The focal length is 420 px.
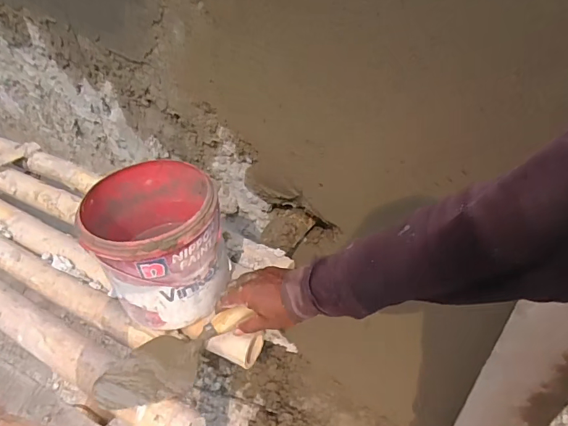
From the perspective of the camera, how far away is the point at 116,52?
859mm

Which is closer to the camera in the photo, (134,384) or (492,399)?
(134,384)

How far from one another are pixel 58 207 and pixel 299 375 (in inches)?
32.33

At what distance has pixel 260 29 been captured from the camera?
0.636 m

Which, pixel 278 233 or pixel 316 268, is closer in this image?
pixel 316 268

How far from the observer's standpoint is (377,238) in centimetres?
45.5

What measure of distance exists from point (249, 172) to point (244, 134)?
0.303 feet

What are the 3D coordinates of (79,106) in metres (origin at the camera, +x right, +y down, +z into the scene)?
(-0.534, -0.278, 1.089)

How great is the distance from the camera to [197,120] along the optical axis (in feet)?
2.853

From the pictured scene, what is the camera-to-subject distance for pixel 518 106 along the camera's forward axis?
0.513 m

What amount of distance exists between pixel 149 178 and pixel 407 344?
0.910 m

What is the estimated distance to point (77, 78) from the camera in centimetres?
101.2

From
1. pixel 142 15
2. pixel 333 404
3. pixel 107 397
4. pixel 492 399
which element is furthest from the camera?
pixel 333 404

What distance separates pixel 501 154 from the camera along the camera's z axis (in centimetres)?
56.1

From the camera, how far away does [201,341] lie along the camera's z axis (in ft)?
1.940

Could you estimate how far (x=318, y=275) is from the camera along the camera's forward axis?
510 mm

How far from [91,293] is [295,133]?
16.97 inches

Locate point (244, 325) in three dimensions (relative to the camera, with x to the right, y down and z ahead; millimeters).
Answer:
(-56, 159, 585)

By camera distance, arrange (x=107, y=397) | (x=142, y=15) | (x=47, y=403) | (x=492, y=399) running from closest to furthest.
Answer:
(x=47, y=403) < (x=107, y=397) < (x=142, y=15) < (x=492, y=399)

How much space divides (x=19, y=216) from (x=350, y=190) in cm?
64.9

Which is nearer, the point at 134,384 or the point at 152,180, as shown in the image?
the point at 134,384

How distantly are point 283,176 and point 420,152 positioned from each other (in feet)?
0.965

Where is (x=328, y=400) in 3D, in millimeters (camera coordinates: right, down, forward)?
(133, 557, 1230)
